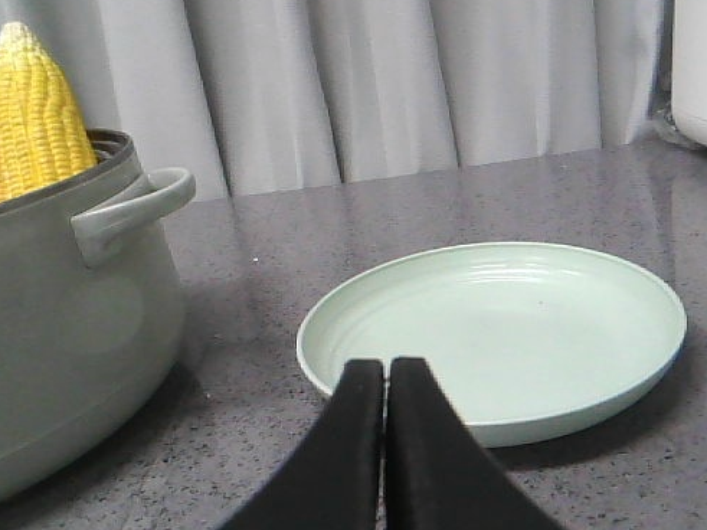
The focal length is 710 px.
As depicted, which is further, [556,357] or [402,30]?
[402,30]

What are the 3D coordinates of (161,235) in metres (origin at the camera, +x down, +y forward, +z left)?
(-0.016, 0.396, 0.104)

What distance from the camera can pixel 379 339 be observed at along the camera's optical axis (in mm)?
413

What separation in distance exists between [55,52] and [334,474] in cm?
76.5

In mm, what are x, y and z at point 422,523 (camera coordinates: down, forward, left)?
(26, 72, -7)

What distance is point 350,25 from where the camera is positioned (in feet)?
2.404

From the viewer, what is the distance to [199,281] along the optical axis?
0.572 meters

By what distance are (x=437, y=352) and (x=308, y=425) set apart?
83mm

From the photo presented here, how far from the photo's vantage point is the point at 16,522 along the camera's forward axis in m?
0.330

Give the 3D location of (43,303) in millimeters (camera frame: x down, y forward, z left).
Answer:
(16, 312, 131)

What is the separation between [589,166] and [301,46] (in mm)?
315

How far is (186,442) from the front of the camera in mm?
366

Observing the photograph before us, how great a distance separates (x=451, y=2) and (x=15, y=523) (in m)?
0.598

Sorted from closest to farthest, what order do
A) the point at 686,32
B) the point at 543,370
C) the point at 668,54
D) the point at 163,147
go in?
the point at 543,370
the point at 686,32
the point at 668,54
the point at 163,147

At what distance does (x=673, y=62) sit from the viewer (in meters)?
0.676

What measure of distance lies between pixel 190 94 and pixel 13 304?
19.06 inches

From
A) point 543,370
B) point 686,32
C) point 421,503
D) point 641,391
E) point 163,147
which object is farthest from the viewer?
point 163,147

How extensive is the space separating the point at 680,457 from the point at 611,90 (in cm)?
53.4

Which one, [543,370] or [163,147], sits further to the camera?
[163,147]

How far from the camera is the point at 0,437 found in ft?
1.004

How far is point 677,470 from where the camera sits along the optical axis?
0.948 ft

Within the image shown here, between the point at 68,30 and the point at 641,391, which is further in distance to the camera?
the point at 68,30

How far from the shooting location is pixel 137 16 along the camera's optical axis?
718mm
